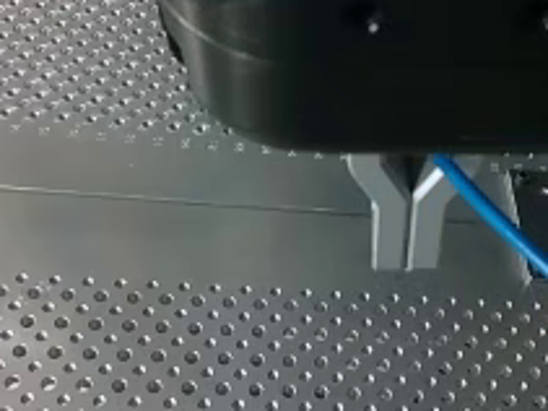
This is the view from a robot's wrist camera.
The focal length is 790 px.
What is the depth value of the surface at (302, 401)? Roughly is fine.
0.48 m.
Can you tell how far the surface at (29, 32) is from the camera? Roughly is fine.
0.65 m.
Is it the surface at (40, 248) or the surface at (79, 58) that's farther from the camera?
The surface at (79, 58).
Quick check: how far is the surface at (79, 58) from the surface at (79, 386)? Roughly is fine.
0.28 m.
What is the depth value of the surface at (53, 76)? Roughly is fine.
0.63 m.
